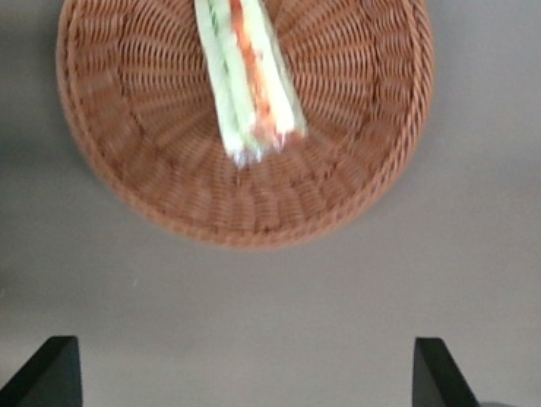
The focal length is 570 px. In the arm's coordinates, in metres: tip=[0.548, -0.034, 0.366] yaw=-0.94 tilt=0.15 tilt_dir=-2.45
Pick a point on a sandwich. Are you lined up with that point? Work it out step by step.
Sandwich: at (246, 68)
Going straight down, the gripper lands at: (269, 133)
Error right in the picture ≈ -0.016 m
Error up in the picture ≈ 0.039 m
Picture right, in the arm's axes = (cos(yaw), sin(yaw)) = (cos(-0.94), sin(-0.94)) = (0.590, -0.808)
Picture up, in the arm's axes = (-sin(yaw), cos(yaw)) = (0.808, 0.590)
Move = error right × picture right + error up × picture up = -0.016 × (0.590, -0.808) + 0.039 × (0.808, 0.590) = (0.022, 0.036) m
Goal = tip + move = (0.548, -0.034) + (0.022, 0.036) = (0.570, 0.002) m
Length of the move = √(0.022² + 0.036²) = 0.042 m
Lined up (within 0.02 m)? 0.042 ≥ 0.02, so no
